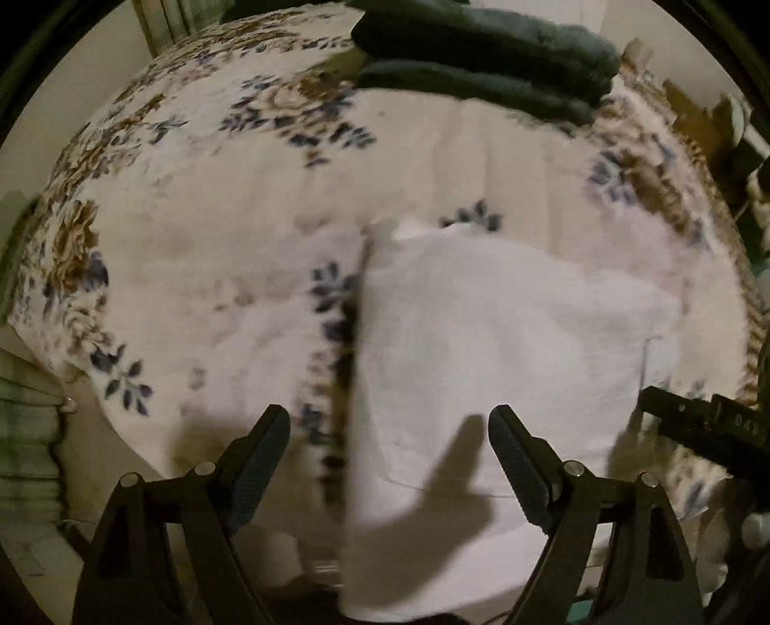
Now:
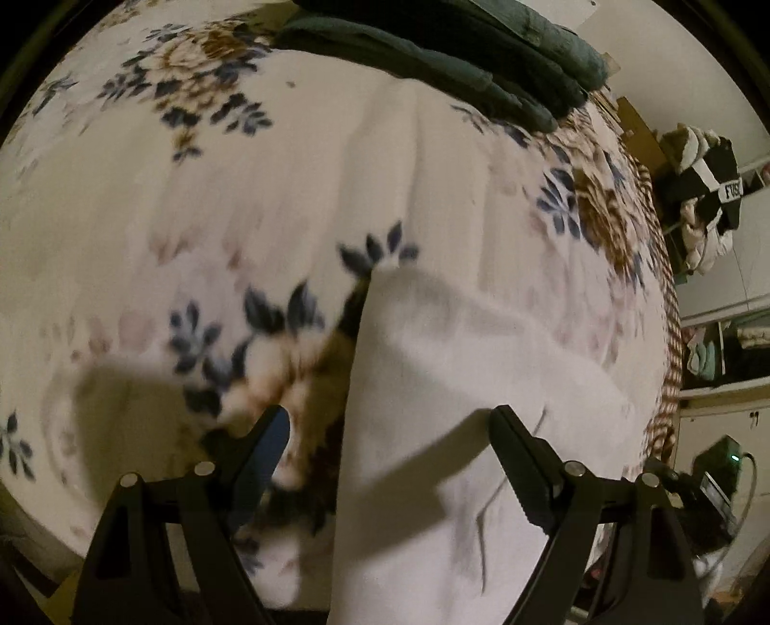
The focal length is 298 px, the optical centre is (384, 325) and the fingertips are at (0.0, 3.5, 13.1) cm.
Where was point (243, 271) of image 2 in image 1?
[373, 239]
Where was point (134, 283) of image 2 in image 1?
[283, 251]
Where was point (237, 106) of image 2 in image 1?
[347, 130]
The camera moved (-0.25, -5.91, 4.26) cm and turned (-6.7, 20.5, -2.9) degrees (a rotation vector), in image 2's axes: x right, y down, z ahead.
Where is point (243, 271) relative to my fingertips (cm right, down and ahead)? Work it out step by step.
Match in image 1: (373, 239)
Lens distortion: small
With the camera's turn undone = (373, 239) rotated by (6.7, -20.5, 2.9) degrees = (263, 187)
Disparity in y = 187 - 271 = -84 px
Pixels from centre = 187 - 325 = -138 px
Depth = (focal length * move down - pixels from centre * move ahead) / disparity = (298 * (-5.91) - (-138) * 4.26) / (-84) = (-1761.18 - (-587.88)) / (-84) = -1173.3 / (-84) = 14.0 cm
Right of the camera: about -7.3 cm
Down from the camera: about -2.7 cm
Offset = (right, down, depth) - fingertips = (-7.3, -2.7, 14.0) - (0.0, 3.5, 13.1) = (-7.3, -6.2, 0.9) cm
Would the fingertips close on that exact spot? no
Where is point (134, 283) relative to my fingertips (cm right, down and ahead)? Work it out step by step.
Match in image 1: (283, 251)
Lens distortion: noticeable, but triangulation still works here
With the camera's turn undone = (283, 251) rotated by (6.7, -20.5, 2.9) degrees = (139, 181)
Disparity in y = 181 - 283 = -102 px
Pixels from centre = 181 - 325 = -144 px
Depth = (focal length * move down - pixels from centre * move ahead) / disparity = (298 * (-5.91) - (-144) * 4.26) / (-102) = (-1761.18 - (-613.44)) / (-102) = -1147.74 / (-102) = 11.3 cm
Right of the camera: about -13.1 cm
Down from the camera: about -2.2 cm
Offset = (right, down, depth) - fingertips = (-13.1, -2.2, 11.3) - (0.0, 3.5, 13.1) = (-13.1, -5.7, -1.8) cm
Would the fingertips close on that exact spot? no
